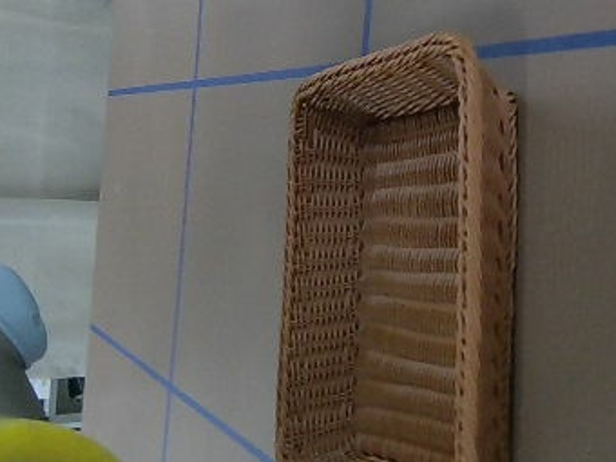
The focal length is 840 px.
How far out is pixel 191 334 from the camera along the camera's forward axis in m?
1.077

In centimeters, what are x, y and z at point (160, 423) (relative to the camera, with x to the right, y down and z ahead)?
(-20.1, 26.2, 116.5)

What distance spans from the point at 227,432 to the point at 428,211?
17.69 inches

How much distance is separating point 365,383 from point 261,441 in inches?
8.68

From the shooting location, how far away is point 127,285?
4.294 ft

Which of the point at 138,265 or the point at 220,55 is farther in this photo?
the point at 138,265

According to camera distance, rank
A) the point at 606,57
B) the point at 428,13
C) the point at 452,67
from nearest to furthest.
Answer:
the point at 606,57 → the point at 452,67 → the point at 428,13

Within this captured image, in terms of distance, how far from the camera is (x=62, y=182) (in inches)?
72.79

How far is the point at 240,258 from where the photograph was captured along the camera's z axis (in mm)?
961

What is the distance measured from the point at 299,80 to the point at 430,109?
0.769ft

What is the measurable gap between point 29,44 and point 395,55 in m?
1.424

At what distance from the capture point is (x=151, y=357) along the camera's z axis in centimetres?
120.8

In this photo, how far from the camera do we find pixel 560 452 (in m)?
0.535

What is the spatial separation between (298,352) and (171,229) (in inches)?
18.64

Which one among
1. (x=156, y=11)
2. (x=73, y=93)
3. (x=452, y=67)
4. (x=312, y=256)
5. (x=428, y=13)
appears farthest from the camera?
(x=73, y=93)

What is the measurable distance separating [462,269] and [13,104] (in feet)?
4.896

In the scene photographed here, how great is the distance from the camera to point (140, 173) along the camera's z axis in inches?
50.31

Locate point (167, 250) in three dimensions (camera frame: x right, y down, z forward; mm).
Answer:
(-193, 27, 1165)

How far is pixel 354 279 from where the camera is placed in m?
0.735

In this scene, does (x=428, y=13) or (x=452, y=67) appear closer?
(x=452, y=67)

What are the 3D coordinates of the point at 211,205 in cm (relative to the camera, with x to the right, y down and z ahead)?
(-11.9, -3.2, 103.9)

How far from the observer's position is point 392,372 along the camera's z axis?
0.690 metres

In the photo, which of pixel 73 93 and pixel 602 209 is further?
pixel 73 93
